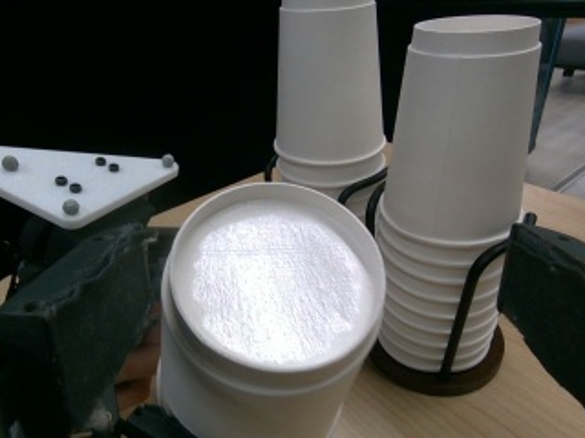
Operator: distance from camera to the surface at column 582, row 137, in centimeters? Answer in JSON.
Robot: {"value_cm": 225}
Operator: distance from camera to the surface at column 489, row 349, in centimeters? Answer in JSON.
Robot: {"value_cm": 29}
Operator: distance from camera to the surface at column 72, row 208, in centimeters? Answer in JSON.
Robot: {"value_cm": 14}
Operator: distance from camera to the surface at column 439, row 108, in centimeters? Answer in JSON.
Robot: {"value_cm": 20}
Operator: distance from camera to the surface at column 403, row 159, in centimeters? Answer in JSON.
Robot: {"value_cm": 23}
Operator: distance from camera to the surface at column 574, row 148, in centimeters? Answer in JSON.
Robot: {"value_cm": 213}
